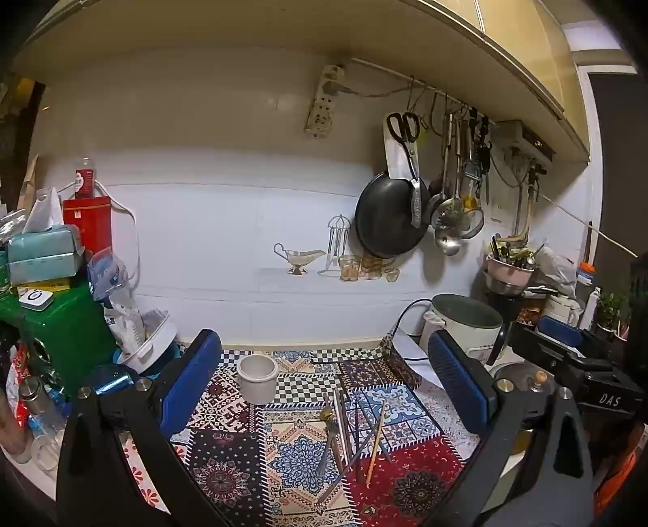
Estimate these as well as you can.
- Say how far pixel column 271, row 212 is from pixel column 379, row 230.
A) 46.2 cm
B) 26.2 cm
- B
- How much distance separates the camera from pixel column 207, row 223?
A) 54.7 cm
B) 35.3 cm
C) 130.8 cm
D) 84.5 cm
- A
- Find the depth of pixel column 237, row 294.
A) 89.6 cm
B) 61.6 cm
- B
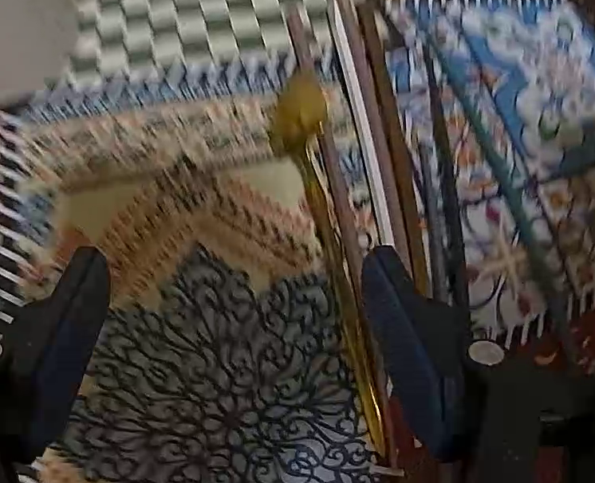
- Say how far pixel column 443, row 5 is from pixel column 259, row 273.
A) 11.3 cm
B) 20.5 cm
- B
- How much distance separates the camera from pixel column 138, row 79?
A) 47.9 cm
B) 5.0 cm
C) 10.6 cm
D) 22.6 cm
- D
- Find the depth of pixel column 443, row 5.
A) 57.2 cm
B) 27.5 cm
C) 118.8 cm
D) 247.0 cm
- B
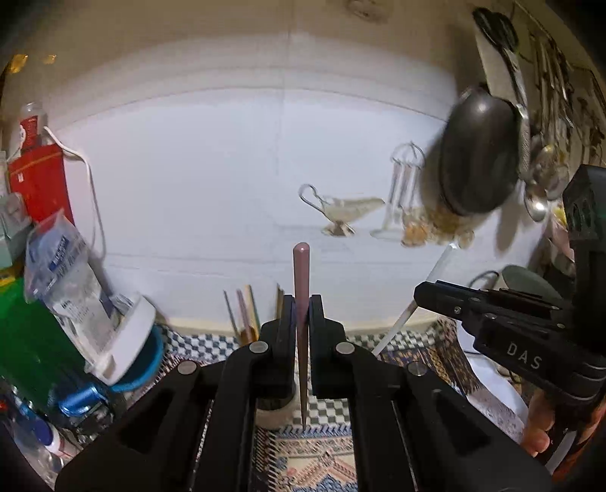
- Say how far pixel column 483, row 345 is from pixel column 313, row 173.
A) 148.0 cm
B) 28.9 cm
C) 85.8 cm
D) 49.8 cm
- B
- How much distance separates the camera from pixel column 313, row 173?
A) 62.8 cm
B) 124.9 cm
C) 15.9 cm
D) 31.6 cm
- D
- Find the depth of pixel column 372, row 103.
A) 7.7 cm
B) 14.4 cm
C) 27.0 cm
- C
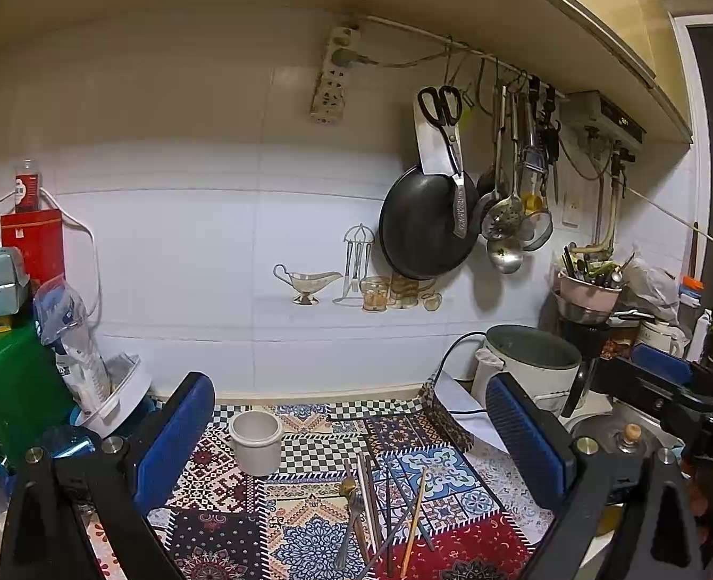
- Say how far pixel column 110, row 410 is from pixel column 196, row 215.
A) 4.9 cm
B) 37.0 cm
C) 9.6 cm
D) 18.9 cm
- B
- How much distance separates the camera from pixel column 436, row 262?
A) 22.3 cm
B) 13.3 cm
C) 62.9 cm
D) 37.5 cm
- C
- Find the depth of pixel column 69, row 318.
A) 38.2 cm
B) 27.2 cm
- A
